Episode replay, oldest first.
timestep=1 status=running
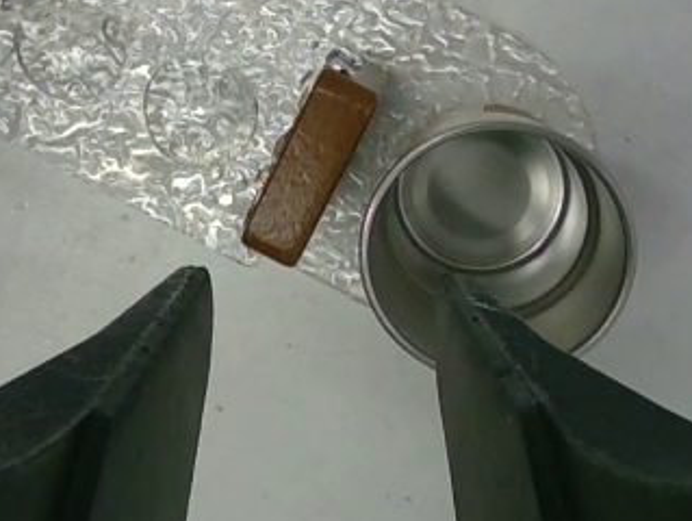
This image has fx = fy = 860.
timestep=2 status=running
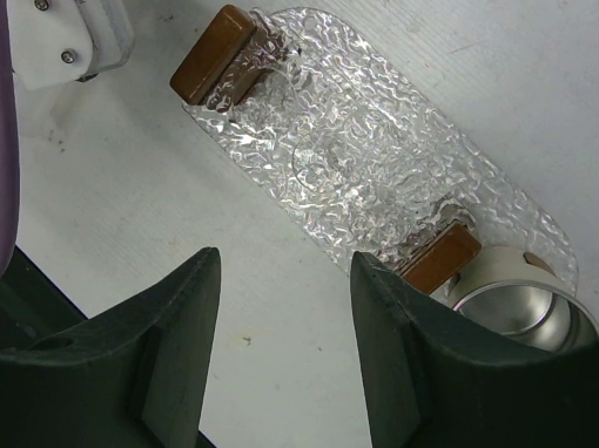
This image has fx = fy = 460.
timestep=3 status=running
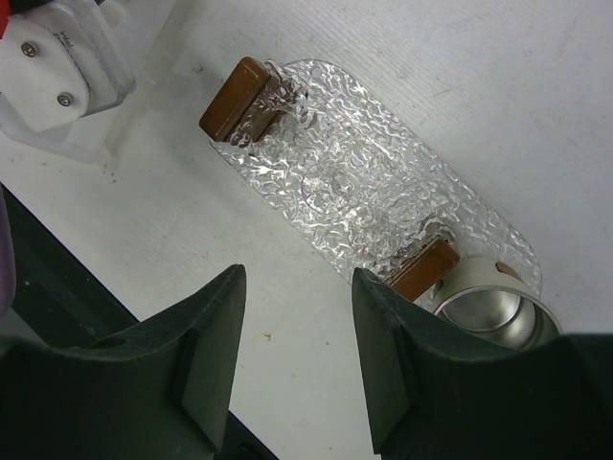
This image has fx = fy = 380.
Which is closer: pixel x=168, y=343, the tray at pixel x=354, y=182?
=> pixel x=168, y=343
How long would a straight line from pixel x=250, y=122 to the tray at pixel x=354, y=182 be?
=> 10 centimetres
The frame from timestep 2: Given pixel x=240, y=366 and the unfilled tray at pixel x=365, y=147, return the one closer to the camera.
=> the unfilled tray at pixel x=365, y=147
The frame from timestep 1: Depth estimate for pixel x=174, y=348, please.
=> 11 centimetres
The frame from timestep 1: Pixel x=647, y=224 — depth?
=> 32 centimetres
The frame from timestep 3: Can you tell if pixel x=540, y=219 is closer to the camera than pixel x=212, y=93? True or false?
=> true
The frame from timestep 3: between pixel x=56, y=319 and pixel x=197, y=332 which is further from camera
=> pixel x=56, y=319
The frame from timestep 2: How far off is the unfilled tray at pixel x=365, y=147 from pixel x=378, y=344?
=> 23 centimetres
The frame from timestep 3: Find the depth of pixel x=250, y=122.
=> 26 centimetres
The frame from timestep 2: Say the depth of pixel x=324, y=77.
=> 32 centimetres
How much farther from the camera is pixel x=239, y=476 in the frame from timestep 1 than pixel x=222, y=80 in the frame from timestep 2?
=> 10 centimetres
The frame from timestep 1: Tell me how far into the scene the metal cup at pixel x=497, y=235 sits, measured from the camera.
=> 33 centimetres
